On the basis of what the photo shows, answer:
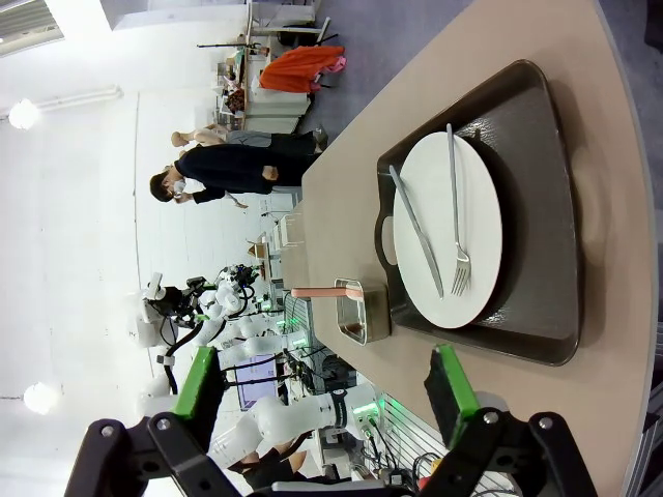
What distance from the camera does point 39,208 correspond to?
3.31 meters

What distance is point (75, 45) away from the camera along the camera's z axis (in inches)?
113.03

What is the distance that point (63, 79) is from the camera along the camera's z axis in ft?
10.35

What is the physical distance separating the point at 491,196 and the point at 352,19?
3.11m

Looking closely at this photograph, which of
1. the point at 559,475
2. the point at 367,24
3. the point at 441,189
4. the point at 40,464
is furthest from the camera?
the point at 40,464

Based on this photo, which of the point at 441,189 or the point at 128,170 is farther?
the point at 128,170

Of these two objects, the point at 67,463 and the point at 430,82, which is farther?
the point at 67,463

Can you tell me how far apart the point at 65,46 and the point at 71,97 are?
0.70 meters

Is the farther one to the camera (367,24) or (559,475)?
(367,24)

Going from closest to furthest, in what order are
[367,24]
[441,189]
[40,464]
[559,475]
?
[559,475] < [441,189] < [367,24] < [40,464]

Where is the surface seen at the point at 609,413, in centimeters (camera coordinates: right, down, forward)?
(25.1, 14.4, 25.4)

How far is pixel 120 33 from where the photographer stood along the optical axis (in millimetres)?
2992

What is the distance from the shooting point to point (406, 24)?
2.02m

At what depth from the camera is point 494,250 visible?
1.266 ft

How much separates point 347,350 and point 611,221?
2.632 feet

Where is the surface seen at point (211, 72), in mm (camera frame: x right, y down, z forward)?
(-1409, -2114, 3854)

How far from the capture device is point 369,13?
2.49m

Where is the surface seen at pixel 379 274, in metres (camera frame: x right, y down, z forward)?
(0.093, 0.039, 0.748)

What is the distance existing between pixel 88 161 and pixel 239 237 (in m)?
2.00

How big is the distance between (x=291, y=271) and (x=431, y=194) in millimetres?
2195

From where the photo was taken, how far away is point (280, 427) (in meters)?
1.03

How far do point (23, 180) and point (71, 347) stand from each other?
6.621 feet

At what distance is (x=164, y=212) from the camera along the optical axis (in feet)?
12.48
